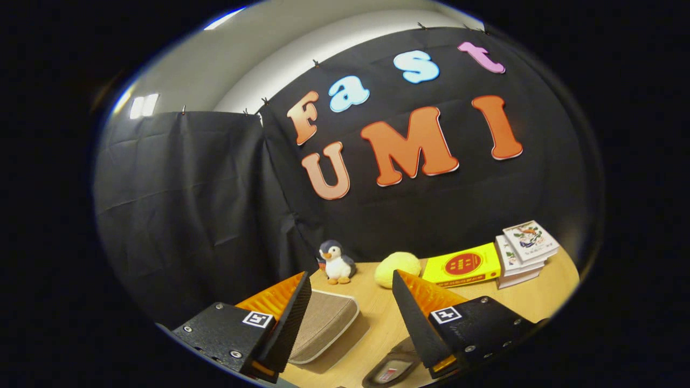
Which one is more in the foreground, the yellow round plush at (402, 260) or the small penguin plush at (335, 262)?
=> the yellow round plush
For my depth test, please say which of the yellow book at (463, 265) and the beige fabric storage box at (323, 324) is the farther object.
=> the yellow book
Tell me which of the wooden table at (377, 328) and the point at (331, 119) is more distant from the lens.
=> the point at (331, 119)
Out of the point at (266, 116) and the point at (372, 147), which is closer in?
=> the point at (372, 147)
